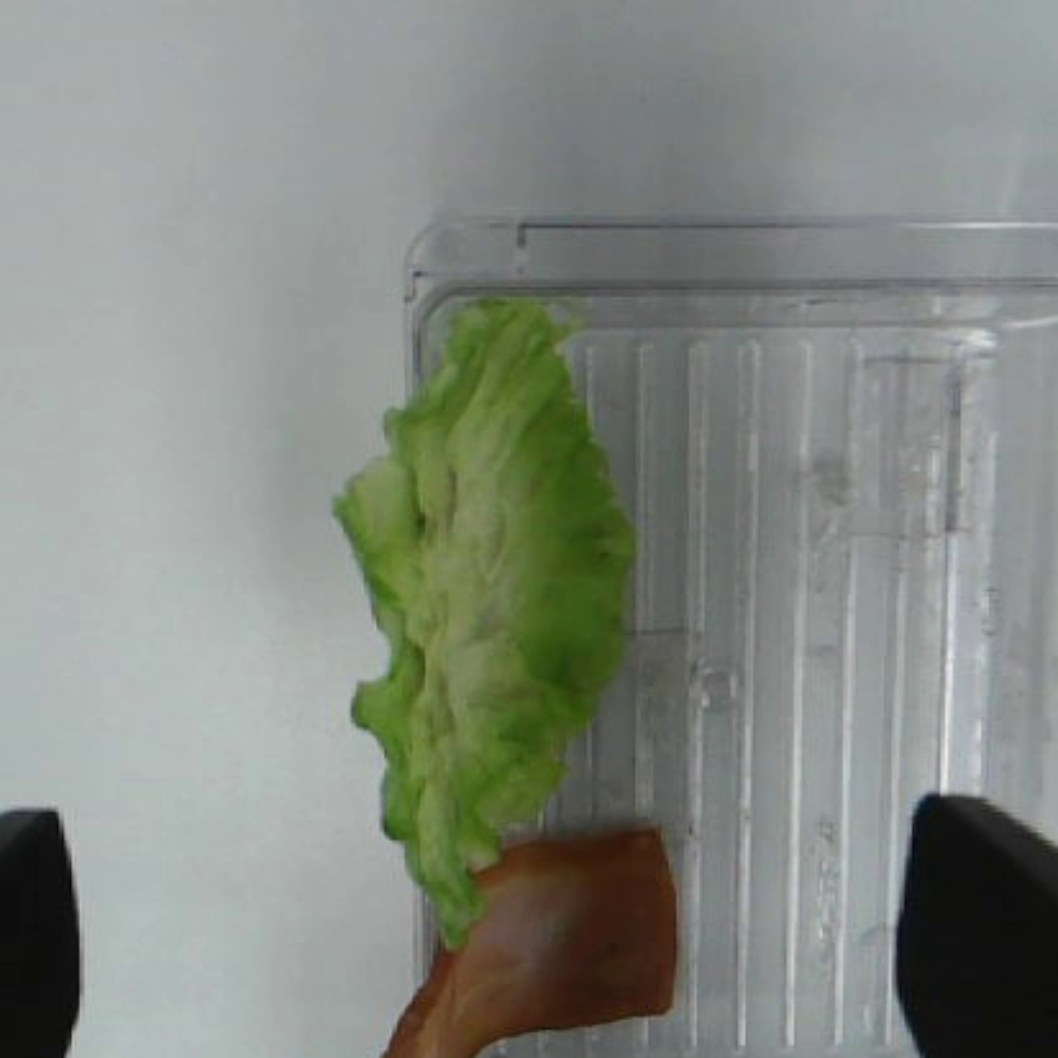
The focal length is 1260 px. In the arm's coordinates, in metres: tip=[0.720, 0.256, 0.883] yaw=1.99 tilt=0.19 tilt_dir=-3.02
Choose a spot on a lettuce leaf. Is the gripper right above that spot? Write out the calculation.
Lettuce leaf: pixel (485, 526)
Spot straight below the gripper: (444, 653)
Gap right in the image: about 0.010 m
Gap up in the image: about 0.014 m
Image right, in the arm's axes = (cos(yaw), sin(yaw)) = (cos(1.99), sin(1.99)) = (-0.407, 0.913)
Image up, in the arm's axes = (-sin(yaw), cos(yaw)) = (-0.913, -0.407)
Move = gap right * image right + gap up * image up = 0.010 * (-0.407, 0.913) + 0.014 * (-0.913, -0.407) = (-0.017, 0.003) m
New position = tip + move = (0.720, 0.256) + (-0.017, 0.003) = (0.703, 0.259) m
Length of the move = sqrt((-0.017)^2 + 0.003^2) = 0.017 m
Lined up (within 0.02 m)? 0.017 < 0.02, so yes
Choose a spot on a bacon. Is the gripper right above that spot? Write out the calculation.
Bacon: pixel (572, 946)
Spot straight below the gripper: (444, 653)
Gap right in the image: about 0.032 m
Gap up in the image: about -0.082 m
Image right, in the arm's axes = (cos(yaw), sin(yaw)) = (cos(1.99), sin(1.99)) = (-0.407, 0.913)
Image up, in the arm's axes = (-sin(yaw), cos(yaw)) = (-0.913, -0.407)
Move = gap right * image right + gap up * image up = 0.032 * (-0.407, 0.913) + (-0.082) * (-0.913, -0.407) = (0.062, 0.063) m
New position = tip + move = (0.720, 0.256) + (0.062, 0.063) = (0.782, 0.319) m
Length of the move = sqrt(0.062^2 + 0.063^2) = 0.088 m
Lined up (within 0.02 m)? 0.088 >= 0.02, so no
